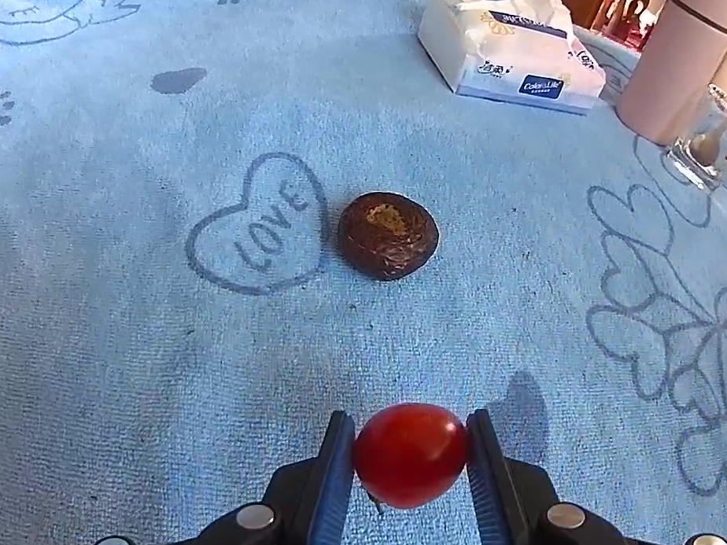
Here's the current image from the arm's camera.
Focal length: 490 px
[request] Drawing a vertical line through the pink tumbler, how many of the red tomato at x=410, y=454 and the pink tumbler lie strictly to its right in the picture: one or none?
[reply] None.
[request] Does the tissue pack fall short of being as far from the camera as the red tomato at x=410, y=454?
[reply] No.
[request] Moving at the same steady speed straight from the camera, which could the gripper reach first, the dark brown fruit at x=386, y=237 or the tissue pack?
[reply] The dark brown fruit.
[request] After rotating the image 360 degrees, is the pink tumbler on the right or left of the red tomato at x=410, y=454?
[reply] Right.
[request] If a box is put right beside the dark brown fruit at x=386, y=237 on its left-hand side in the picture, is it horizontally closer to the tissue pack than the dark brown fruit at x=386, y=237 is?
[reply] No.
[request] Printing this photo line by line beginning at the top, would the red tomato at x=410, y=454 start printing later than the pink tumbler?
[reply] Yes.
